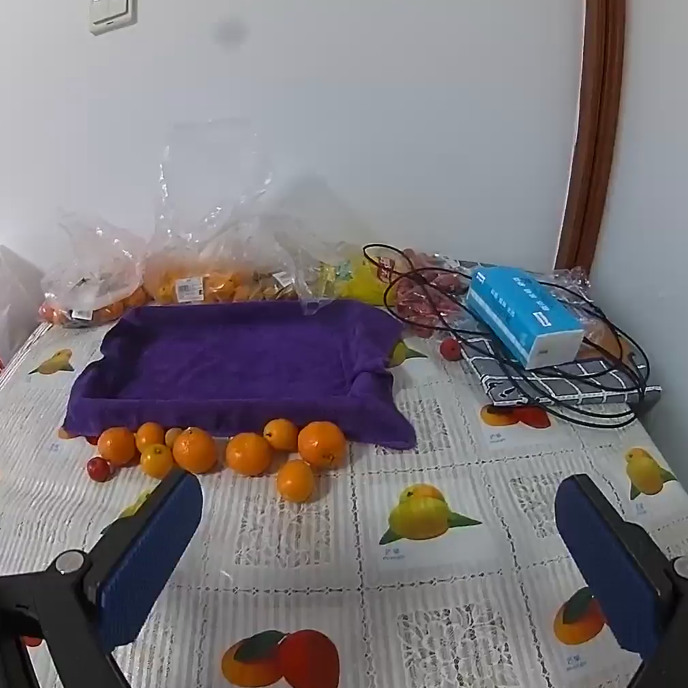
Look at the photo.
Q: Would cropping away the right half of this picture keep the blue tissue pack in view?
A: no
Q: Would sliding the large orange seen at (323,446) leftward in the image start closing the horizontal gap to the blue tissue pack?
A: no
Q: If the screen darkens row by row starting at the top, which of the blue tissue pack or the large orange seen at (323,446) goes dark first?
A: the blue tissue pack
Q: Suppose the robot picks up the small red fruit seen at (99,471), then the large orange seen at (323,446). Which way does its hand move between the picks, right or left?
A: right
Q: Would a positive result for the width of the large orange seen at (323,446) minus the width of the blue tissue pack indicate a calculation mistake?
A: yes
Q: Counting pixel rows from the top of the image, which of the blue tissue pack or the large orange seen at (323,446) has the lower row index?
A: the blue tissue pack
